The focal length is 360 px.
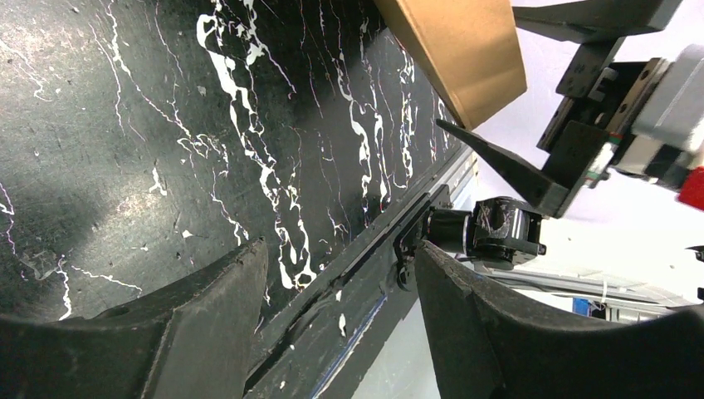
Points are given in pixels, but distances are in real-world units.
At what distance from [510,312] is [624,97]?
23.3 centimetres

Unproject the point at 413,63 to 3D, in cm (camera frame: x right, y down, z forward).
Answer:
(9.1, -18.6, 47.7)

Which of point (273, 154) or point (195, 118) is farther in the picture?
point (273, 154)

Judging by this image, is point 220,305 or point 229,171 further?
point 229,171

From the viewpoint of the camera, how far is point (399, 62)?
0.441 meters

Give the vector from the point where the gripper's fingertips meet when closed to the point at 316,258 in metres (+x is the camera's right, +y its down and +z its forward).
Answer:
(-0.023, 0.032, 0.172)

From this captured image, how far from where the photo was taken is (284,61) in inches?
10.82

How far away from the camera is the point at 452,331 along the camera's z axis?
0.096 metres

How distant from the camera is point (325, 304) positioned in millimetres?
344

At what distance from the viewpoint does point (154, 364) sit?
0.062 meters

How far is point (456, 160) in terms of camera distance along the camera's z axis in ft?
2.165

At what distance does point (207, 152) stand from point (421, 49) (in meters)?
0.153

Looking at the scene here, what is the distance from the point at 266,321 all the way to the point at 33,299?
15.0cm

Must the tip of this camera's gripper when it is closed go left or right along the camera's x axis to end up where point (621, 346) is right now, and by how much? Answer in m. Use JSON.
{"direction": "right", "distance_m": 0.035}

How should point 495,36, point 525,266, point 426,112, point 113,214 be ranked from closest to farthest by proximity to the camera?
point 113,214 → point 495,36 → point 426,112 → point 525,266

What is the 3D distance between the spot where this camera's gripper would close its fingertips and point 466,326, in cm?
7.2

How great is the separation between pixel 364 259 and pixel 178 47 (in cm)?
27.5

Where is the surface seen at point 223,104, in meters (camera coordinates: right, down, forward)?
(-0.079, -0.064, 0.231)

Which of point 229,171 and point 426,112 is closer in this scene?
point 229,171

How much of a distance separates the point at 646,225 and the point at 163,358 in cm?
81.0

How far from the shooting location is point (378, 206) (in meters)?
0.416

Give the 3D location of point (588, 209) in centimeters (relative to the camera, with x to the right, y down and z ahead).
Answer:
(46.3, 1.2, 67.7)

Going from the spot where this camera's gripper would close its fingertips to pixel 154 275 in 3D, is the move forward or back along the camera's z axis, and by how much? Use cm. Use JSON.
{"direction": "forward", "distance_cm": 4.9}

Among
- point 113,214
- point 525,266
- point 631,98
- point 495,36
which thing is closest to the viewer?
point 113,214

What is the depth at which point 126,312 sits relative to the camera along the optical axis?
0.072m

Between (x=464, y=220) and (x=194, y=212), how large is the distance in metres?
0.372

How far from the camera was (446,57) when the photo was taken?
0.239 metres
